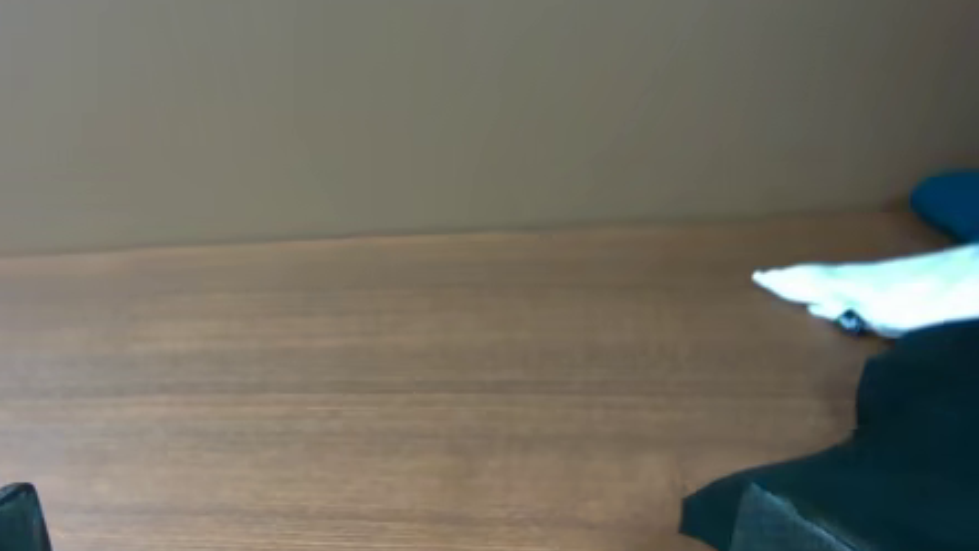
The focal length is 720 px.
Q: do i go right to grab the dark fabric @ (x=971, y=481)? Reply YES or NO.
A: YES
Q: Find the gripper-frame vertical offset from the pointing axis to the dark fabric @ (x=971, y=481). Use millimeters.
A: down by 123 millimeters
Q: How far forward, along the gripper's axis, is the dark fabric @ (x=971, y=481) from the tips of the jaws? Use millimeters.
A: 146 millimeters
